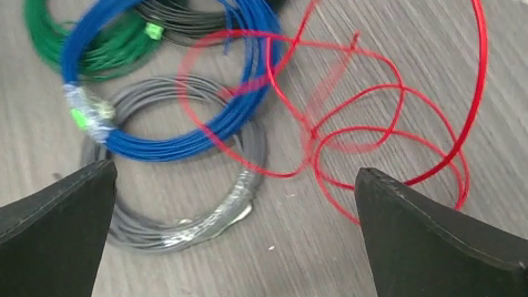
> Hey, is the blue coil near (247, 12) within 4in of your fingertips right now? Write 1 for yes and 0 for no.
0
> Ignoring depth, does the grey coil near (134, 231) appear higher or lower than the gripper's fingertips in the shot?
The grey coil near (134, 231) is lower in the shot.
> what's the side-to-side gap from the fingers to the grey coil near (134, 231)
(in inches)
My estimate is 2.4in to the left.
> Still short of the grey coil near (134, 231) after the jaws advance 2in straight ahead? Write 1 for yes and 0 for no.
0
